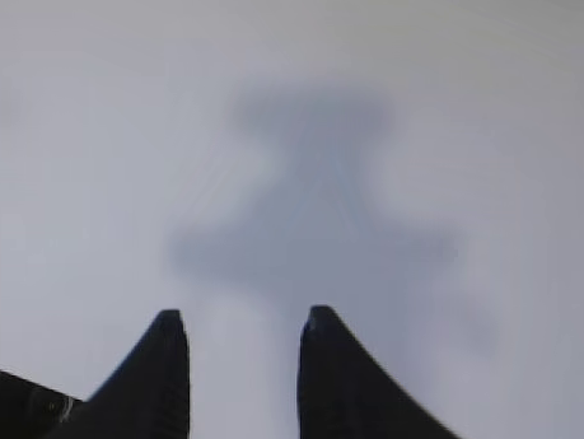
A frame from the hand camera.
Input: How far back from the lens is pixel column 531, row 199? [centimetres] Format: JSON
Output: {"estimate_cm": 40.0}
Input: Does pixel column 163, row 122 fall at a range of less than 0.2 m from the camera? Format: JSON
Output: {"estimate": false}
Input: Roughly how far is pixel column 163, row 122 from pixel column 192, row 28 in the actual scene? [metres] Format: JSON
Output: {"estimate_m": 0.067}
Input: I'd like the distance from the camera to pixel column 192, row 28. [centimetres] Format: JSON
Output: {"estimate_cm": 40.2}
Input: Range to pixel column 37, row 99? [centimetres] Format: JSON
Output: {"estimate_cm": 38.9}
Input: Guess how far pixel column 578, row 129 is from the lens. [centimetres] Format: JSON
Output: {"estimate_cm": 40.8}
